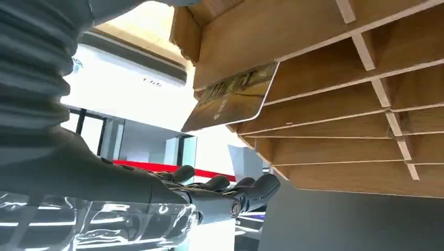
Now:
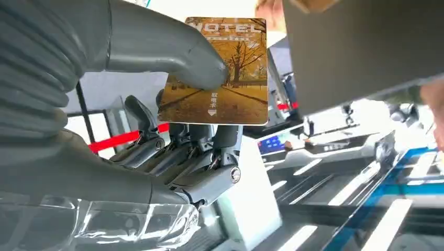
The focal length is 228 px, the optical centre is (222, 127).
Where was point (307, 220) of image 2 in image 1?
out of view
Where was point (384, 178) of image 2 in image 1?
out of view
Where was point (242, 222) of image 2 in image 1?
out of view
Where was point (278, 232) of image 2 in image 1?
out of view
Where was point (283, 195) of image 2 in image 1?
out of view
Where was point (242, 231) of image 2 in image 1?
out of view
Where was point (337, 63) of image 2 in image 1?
[305, 236]
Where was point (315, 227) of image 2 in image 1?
out of view
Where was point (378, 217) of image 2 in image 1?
out of view
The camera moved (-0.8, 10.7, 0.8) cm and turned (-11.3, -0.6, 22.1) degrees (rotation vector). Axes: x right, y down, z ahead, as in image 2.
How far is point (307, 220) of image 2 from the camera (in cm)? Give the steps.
In image 1: out of view, so can't triangulate
Depth by eye ≈ 404.1 cm
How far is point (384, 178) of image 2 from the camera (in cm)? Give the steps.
In image 1: out of view, so can't triangulate
Depth by eye ≈ 403.0 cm
